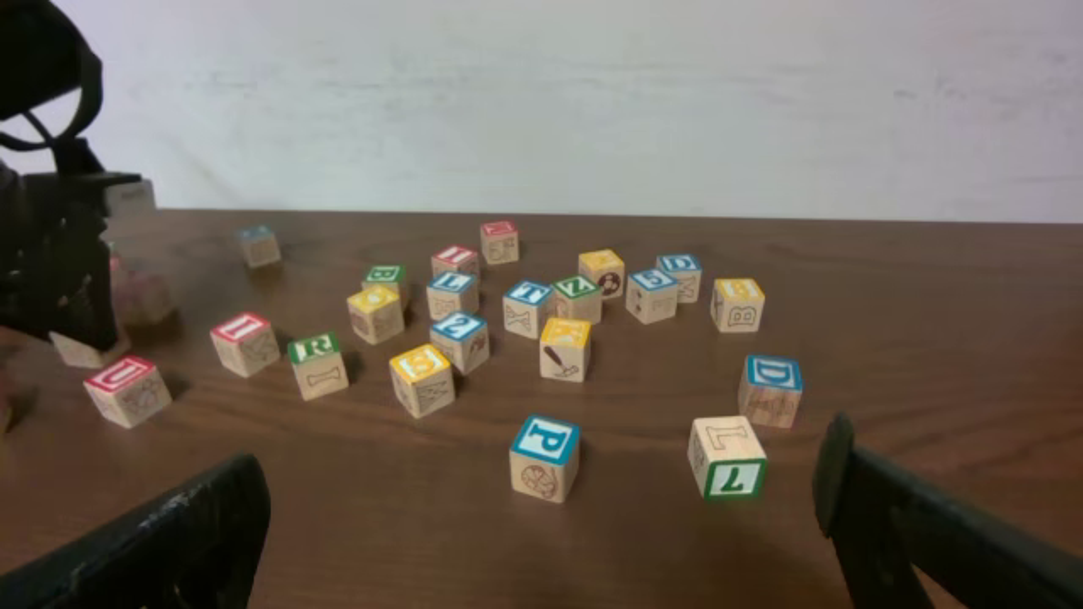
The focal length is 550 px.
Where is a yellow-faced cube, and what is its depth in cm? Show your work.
Pixel: (423, 379)
Endpoints: (411, 350), (435, 409)
Span in pixels = √((435 - 411)² + (409 - 350)²) = 64 px
True span ≈ 4.1 cm
Depth = focal length × true span / span in pixels = 550 × 4.1 / 64 = 35.2 cm
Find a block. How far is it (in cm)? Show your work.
Pixel: (544, 455)
Endpoints: (533, 496), (556, 420)
Span in pixels = √((556 - 533)² + (496 - 420)²) = 79 px
True span ≈ 4.2 cm
Depth = focal length × true span / span in pixels = 550 × 4.2 / 79 = 29.2 cm
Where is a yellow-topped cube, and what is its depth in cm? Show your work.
Pixel: (566, 337)
Endpoints: (565, 320), (565, 379)
Span in pixels = 379 - 320 = 59 px
True span ≈ 4.0 cm
Depth = focal length × true span / span in pixels = 550 × 4.0 / 59 = 37.3 cm
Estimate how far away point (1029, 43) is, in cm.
49.4
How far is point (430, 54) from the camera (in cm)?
54.7
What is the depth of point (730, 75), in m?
0.531
